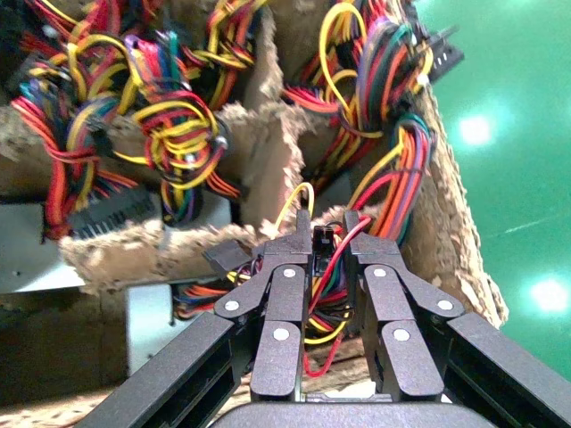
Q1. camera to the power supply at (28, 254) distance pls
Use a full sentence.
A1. The camera sees the power supply at (28, 254) at a depth of 28.0 centimeters.

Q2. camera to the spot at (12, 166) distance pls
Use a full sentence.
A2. The camera sees the spot at (12, 166) at a depth of 24.8 centimeters.

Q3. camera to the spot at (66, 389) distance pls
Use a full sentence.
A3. The camera sees the spot at (66, 389) at a depth of 36.4 centimeters.

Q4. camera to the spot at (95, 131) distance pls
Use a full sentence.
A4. The camera sees the spot at (95, 131) at a depth of 18.9 centimeters.

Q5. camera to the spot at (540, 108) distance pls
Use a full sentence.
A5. The camera sees the spot at (540, 108) at a depth of 141.9 centimeters.

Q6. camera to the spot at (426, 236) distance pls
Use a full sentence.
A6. The camera sees the spot at (426, 236) at a depth of 23.2 centimeters.

